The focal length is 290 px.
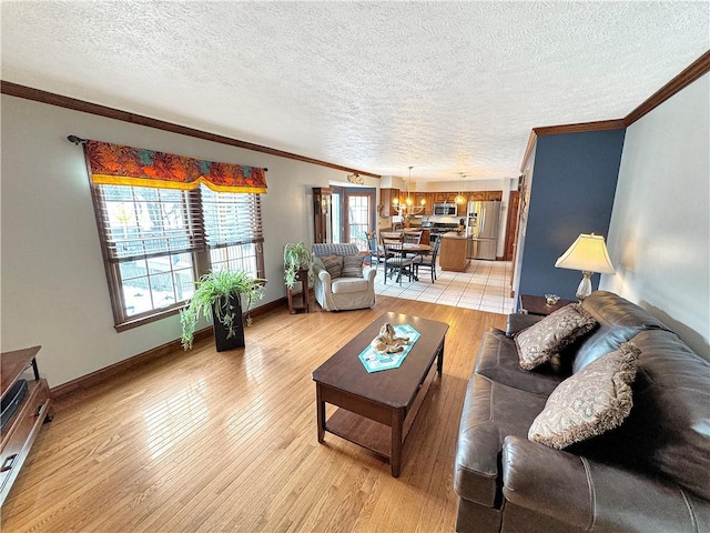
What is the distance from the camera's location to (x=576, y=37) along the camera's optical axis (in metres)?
1.37

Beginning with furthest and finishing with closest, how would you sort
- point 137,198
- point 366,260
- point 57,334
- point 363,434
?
1. point 366,260
2. point 137,198
3. point 57,334
4. point 363,434

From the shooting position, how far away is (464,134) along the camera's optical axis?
3.28 meters

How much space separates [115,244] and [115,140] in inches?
35.9

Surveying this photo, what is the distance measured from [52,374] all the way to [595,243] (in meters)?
4.48

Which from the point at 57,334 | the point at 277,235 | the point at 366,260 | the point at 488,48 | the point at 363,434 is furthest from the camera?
the point at 366,260

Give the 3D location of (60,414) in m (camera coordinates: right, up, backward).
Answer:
(-2.23, -1.12, -2.18)

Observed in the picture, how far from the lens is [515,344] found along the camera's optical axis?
222 cm

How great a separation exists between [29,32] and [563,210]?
4.27 m

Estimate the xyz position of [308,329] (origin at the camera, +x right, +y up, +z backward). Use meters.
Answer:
(-0.60, -0.81, -3.72)

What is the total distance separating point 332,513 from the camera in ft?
4.85

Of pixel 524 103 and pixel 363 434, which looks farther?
pixel 524 103

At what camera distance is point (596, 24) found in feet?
4.20

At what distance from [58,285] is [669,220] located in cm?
444

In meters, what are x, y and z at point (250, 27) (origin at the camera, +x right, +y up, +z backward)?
(-0.48, 1.08, -1.30)

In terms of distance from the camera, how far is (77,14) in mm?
1226

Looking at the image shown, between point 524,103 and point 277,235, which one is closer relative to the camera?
point 524,103

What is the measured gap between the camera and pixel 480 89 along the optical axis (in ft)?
6.55

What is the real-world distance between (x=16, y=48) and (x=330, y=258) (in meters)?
3.50

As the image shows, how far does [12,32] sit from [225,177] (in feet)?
6.72

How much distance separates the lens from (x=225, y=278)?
308 cm

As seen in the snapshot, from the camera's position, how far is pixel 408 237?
741 cm

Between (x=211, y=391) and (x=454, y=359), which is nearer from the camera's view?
(x=211, y=391)
